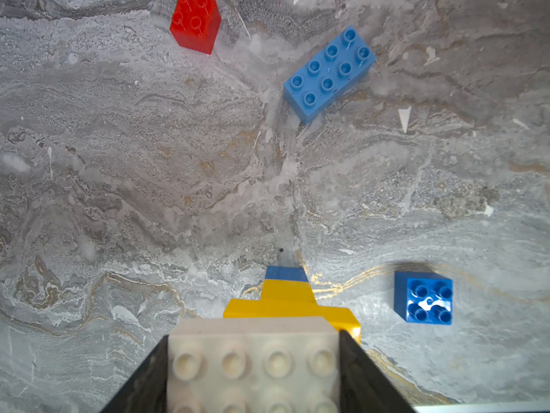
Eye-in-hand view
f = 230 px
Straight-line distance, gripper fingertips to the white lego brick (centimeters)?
Measured at the fingertips, my distance to the white lego brick is 2.0 cm.
